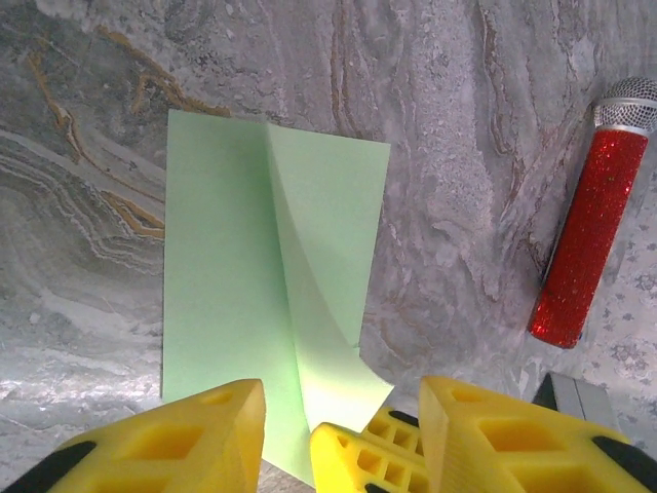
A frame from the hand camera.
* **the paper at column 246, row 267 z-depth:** 153 millimeters
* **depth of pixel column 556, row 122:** 306 millimeters
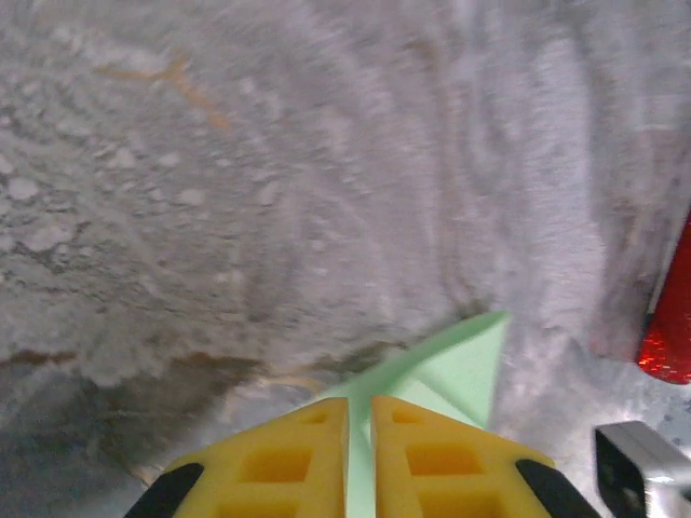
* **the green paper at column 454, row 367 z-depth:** 142 millimeters
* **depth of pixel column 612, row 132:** 196 millimeters
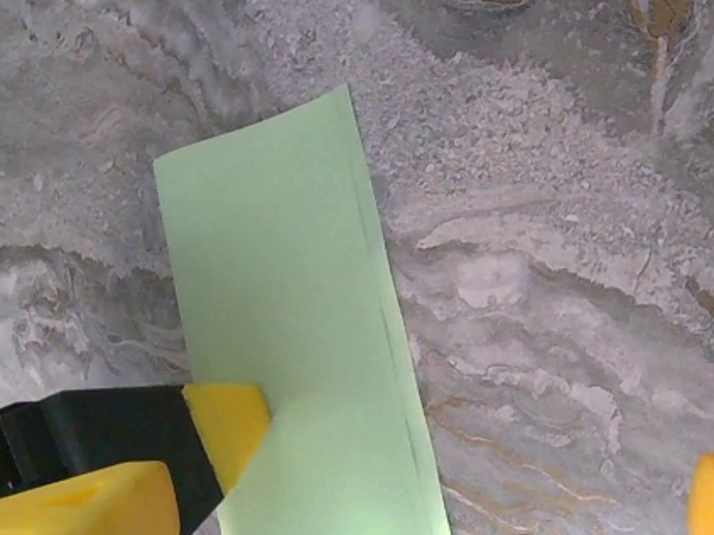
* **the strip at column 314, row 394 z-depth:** 241 millimeters
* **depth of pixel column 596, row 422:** 166 millimeters
